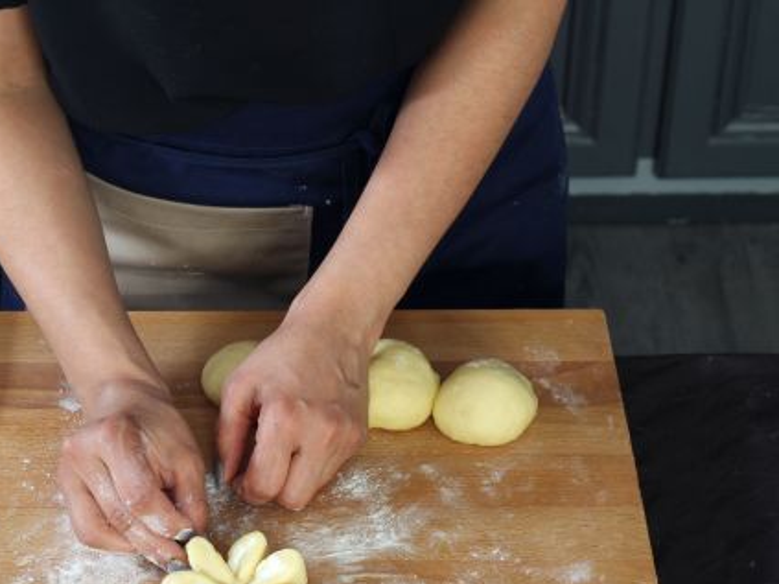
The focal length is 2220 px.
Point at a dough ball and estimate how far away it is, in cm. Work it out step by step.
Location: (485, 404)
Opposite edges: (433, 411), (534, 397)
Apparent size = sqrt((534 - 433)**2 + (411 - 397)**2) = 102 px
True size ~ 7.1 cm
Depth = focal length * true size / apparent size = 2220 * 7.1 / 102 = 154.5 cm
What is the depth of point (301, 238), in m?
1.721
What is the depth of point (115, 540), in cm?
148.4
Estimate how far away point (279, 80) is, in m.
1.523
